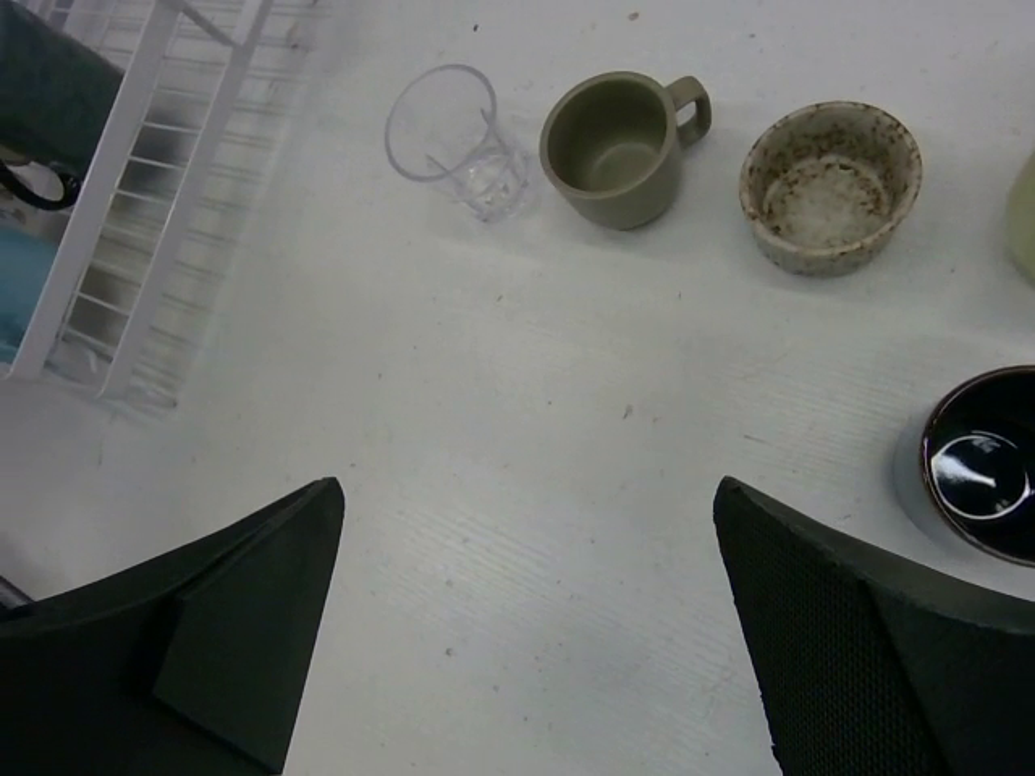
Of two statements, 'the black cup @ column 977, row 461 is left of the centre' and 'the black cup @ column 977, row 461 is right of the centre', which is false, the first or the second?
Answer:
the first
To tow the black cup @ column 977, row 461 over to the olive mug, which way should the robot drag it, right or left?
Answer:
left
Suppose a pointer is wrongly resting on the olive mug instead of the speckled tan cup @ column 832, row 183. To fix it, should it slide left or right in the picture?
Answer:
right
